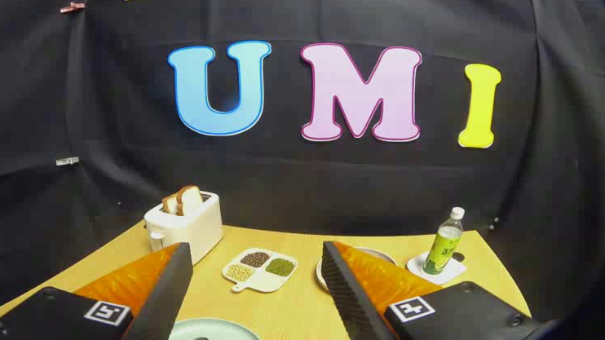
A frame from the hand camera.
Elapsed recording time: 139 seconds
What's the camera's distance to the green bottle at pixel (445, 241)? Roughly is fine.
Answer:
530 mm.
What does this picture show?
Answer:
A two-fingered gripper reaches over a wooden table holding a toaster, dishes and a bottle, with colourful letters on a black cloth behind.
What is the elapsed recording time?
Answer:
139 seconds
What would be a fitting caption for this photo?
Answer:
Gripper over a breakfast-style table
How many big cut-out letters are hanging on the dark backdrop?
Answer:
Three letters
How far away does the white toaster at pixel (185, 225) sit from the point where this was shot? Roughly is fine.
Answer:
565 mm.
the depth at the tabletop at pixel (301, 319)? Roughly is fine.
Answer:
466 mm.
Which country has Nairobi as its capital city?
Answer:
Nairobi is the capital of Kenya.
